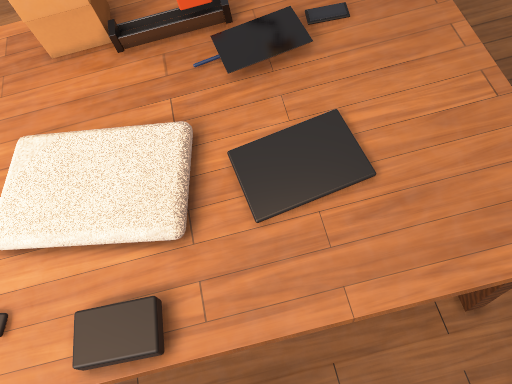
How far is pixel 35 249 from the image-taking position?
3.756 ft

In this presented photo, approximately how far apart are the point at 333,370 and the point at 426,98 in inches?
40.40

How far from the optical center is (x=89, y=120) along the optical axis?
52.41 inches

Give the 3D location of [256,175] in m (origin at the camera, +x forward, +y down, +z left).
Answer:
(1.140, -0.044, -0.001)

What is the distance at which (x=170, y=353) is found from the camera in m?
0.972

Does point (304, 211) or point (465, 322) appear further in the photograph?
point (465, 322)

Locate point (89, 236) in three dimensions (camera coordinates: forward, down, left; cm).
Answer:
(108.0, 11.3, 42.4)

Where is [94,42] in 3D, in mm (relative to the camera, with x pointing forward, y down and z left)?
(1466, -517, 558)

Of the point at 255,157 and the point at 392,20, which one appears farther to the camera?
the point at 392,20

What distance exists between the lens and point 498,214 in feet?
3.337

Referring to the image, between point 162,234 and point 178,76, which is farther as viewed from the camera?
point 178,76

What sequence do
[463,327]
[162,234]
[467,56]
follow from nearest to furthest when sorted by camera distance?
[162,234], [467,56], [463,327]

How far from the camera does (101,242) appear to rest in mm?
1089

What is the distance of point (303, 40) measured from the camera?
1.297m

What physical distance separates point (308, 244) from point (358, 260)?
125 mm

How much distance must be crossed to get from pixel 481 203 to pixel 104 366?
972 mm

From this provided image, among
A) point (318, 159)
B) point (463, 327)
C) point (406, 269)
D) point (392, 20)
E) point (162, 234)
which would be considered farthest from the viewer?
point (463, 327)

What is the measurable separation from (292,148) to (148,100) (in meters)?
0.501

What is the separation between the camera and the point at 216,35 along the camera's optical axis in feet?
4.458

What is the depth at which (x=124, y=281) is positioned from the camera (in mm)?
1068

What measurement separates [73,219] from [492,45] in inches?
85.39

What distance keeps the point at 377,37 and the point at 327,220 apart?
644 millimetres

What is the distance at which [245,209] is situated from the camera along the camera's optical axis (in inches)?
43.88
